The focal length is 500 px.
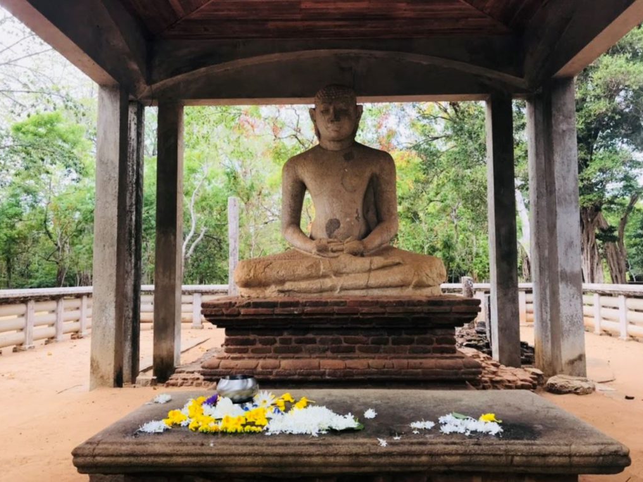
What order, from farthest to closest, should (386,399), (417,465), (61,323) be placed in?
1. (61,323)
2. (386,399)
3. (417,465)

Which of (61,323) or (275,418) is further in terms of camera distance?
(61,323)

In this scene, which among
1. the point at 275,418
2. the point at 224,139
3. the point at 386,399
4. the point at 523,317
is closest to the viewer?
the point at 275,418

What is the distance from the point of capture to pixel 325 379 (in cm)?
416

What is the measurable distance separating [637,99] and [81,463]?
14382 mm

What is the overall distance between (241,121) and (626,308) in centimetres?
1235

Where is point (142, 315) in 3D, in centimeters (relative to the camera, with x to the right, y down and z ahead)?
(-488, 203, 1349)

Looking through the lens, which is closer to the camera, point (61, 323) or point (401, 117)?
point (61, 323)

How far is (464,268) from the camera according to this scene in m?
18.0

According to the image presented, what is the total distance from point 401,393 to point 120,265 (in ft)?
13.6

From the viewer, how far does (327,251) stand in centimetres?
493

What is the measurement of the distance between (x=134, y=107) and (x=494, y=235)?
4.95m

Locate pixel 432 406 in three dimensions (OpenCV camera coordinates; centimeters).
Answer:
(64, 96, 287)

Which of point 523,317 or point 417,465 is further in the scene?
point 523,317

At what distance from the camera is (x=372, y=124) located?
16216 millimetres

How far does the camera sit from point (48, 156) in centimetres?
1389

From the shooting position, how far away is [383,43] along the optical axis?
20.8 feet

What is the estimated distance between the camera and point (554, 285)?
601 cm

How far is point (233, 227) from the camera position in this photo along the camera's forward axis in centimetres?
1248

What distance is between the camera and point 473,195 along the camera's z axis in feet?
42.2

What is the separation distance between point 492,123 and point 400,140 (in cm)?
991

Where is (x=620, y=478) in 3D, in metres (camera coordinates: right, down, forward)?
(2.00, 1.59, 3.30)

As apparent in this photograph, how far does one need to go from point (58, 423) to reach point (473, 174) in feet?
34.1
